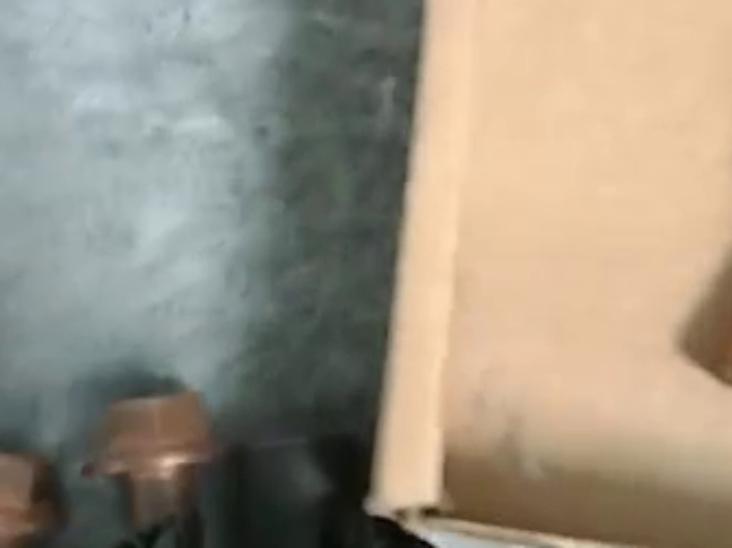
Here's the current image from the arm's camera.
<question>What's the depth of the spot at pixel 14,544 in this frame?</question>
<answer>12.7 centimeters</answer>
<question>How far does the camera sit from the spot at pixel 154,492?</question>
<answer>12.8 centimeters</answer>
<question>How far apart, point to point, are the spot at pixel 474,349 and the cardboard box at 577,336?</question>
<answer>1.5 centimeters</answer>
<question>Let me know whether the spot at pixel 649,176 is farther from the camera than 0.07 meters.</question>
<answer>yes</answer>
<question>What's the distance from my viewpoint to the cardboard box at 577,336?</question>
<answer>14.4 centimeters</answer>
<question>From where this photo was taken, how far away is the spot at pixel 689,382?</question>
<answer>14.2 centimeters</answer>
